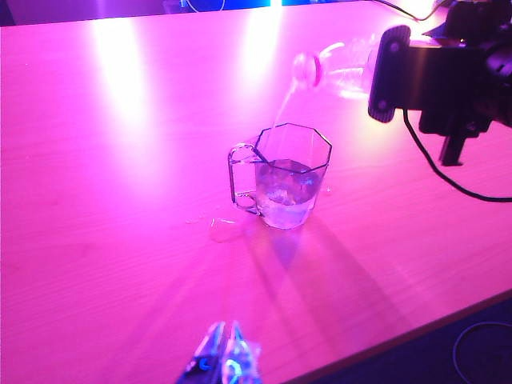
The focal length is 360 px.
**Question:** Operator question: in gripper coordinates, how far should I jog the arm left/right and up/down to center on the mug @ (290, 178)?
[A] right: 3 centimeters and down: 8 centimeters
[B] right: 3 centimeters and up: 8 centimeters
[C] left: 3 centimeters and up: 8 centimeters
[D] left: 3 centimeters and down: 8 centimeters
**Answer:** [A]

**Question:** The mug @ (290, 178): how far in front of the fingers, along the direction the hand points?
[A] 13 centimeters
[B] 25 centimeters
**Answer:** [B]

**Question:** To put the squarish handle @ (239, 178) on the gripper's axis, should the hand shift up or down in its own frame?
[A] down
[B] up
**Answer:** [A]

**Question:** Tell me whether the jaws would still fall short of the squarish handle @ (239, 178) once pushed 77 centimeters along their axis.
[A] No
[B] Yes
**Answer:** [A]

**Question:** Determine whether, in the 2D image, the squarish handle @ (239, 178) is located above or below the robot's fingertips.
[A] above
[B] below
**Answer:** [A]

